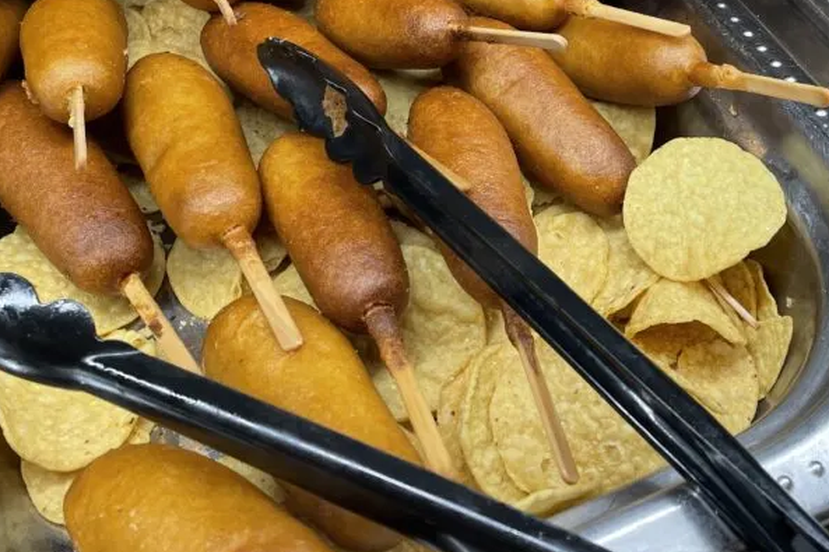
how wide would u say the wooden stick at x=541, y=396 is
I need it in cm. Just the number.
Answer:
0.6
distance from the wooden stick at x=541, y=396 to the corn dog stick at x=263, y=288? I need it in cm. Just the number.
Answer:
9.5
